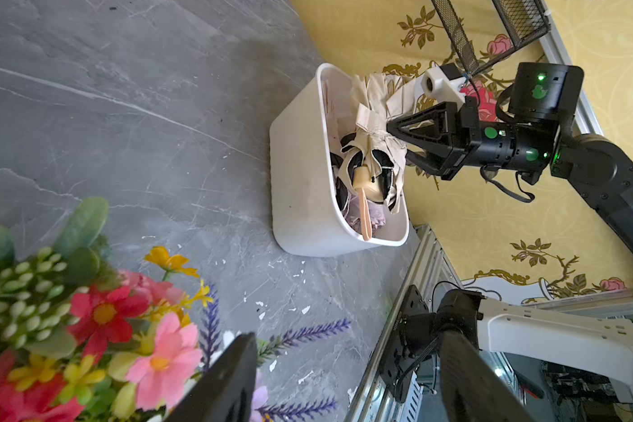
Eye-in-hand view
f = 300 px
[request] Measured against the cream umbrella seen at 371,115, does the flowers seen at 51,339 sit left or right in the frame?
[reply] left
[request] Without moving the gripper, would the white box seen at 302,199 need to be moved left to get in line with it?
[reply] no
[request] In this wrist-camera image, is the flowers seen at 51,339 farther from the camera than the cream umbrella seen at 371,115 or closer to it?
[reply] closer
